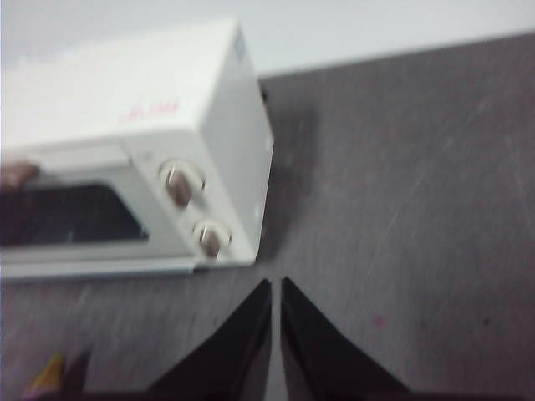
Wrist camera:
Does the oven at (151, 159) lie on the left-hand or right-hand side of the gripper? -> left
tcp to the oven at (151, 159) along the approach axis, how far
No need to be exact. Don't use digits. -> eighteen centimetres
